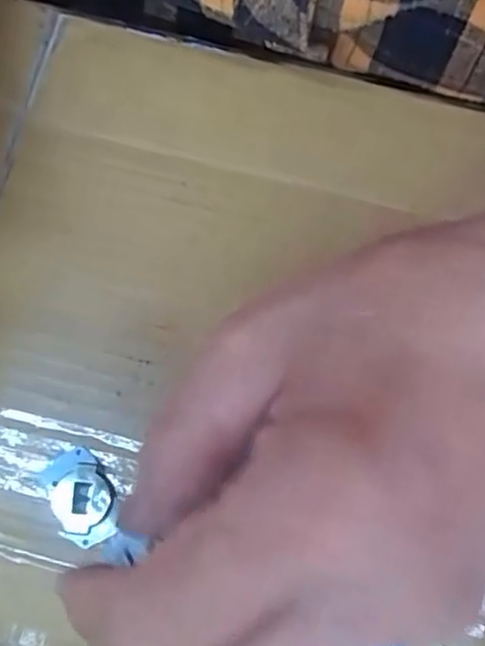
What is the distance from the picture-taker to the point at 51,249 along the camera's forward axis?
222 mm

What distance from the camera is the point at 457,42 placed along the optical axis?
7.92 inches

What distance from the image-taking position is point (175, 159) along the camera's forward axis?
0.747 ft

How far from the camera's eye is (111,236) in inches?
8.72

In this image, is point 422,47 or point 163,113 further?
point 163,113

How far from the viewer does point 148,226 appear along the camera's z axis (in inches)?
8.69

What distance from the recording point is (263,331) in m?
0.14

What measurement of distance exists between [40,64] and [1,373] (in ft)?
0.38

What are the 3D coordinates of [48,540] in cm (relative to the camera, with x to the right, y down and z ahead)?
(-6.1, 6.8, 19.4)

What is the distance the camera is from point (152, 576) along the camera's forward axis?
0.12 meters

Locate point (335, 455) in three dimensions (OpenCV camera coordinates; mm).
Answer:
(16, 23, 107)

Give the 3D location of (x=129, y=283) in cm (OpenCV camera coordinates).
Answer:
(-3.8, -1.3, 21.7)

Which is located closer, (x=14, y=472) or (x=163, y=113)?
(x=14, y=472)

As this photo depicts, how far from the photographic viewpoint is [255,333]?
14.1 centimetres

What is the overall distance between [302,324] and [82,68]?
0.15 metres

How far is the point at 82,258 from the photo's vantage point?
0.725ft

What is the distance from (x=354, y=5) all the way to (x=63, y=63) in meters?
0.11

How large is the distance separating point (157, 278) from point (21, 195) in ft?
0.18

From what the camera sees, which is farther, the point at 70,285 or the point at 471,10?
the point at 70,285

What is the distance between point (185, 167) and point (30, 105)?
6.2 cm

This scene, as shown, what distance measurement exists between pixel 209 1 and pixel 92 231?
3.22 inches
